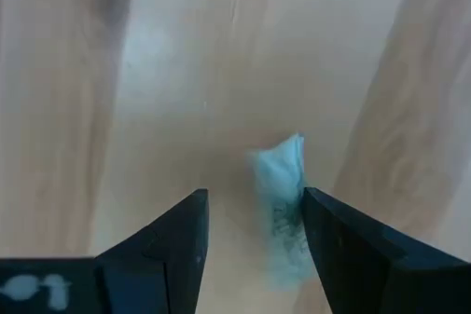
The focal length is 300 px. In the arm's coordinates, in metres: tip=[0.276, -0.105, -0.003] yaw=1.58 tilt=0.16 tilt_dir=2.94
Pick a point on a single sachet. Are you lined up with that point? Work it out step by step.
Single sachet: at (281, 170)
Spot straight below the gripper: (257, 194)
Offset right in the picture ≈ 0.008 m
Offset up in the picture ≈ 0.010 m
Picture right, in the arm's axes = (cos(yaw), sin(yaw)) = (cos(1.58), sin(1.58)) = (-0.009, 1.000)
Picture up, in the arm's axes = (-sin(yaw), cos(yaw)) = (-1.000, -0.009)
Move = offset right × picture right + offset up × picture up = 0.008 × (-0.009, 1.000) + 0.010 × (-1.000, -0.009) = (-0.010, 0.008) m
Target = tip + move = (0.276, -0.105) + (-0.010, 0.008) = (0.266, -0.097) m
Distance to move = √((-0.010)² + 0.008²) = 0.013 m
Lined up (within 0.02 m)? 0.013 < 0.02, so yes
